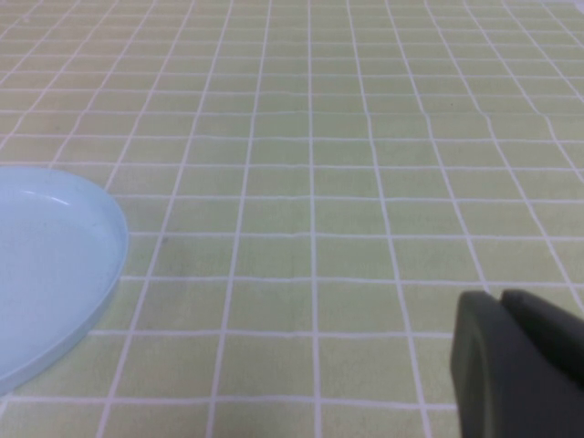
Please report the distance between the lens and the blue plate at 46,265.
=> In camera coordinates, the blue plate at 46,265 has a depth of 32.0 cm.
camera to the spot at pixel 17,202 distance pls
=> The spot at pixel 17,202 has a depth from the camera of 35.9 cm.
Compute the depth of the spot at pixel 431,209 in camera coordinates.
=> The z-distance from the camera to the spot at pixel 431,209 is 36.8 cm.
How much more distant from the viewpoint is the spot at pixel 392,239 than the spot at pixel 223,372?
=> The range offset of the spot at pixel 392,239 beyond the spot at pixel 223,372 is 7.3 cm.
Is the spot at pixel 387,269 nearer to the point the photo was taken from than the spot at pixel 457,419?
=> No
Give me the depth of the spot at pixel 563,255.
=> The range from the camera to the spot at pixel 563,255 is 33.5 cm.
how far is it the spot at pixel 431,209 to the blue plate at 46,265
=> The direct distance between the spot at pixel 431,209 and the blue plate at 46,265 works out to 24.1 cm.
